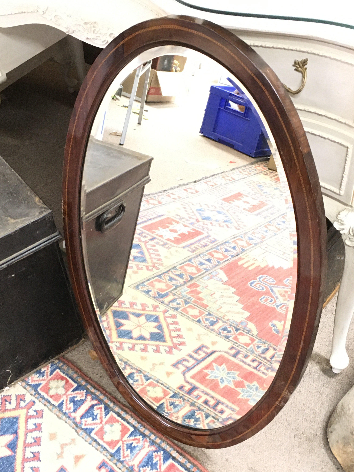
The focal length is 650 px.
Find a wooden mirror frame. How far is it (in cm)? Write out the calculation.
Pixel: (297, 184)
Opposite edges: (172, 16), (247, 435)
Apparent size = sqrt((247 - 172)^2 + (435 - 16)^2) = 426 px
True size: about 81.0 cm
Distance from the camera = focal length * true size / apparent size = 650 * 81.0 / 426 = 123.6 cm
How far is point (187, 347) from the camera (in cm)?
153.6
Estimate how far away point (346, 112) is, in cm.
137.6
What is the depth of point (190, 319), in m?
1.52
